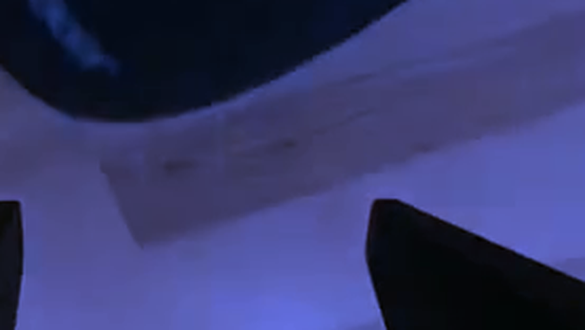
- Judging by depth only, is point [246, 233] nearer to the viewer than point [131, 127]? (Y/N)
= N
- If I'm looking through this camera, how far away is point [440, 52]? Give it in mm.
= 138
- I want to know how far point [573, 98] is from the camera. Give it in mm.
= 149
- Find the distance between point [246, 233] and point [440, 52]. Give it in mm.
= 56
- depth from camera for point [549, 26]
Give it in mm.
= 139
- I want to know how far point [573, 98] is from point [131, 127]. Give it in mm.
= 88
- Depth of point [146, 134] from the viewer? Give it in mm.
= 137
